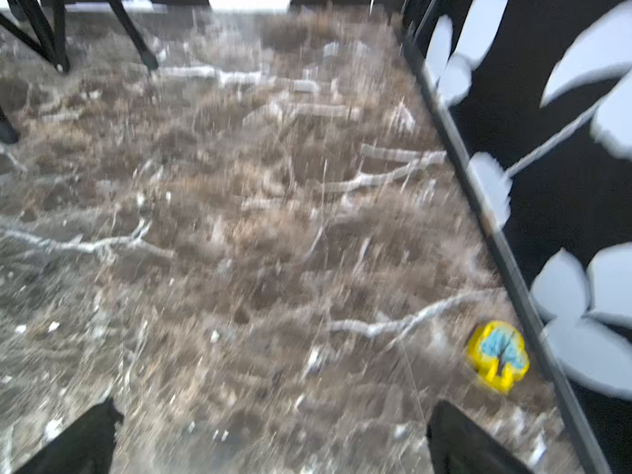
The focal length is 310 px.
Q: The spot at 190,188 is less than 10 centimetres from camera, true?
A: no
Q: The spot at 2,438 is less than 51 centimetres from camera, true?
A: yes
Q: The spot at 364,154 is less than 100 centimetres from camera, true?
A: yes
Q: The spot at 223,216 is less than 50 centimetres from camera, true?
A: yes
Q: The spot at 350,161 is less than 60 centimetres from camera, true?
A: yes
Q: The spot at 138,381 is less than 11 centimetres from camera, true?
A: no
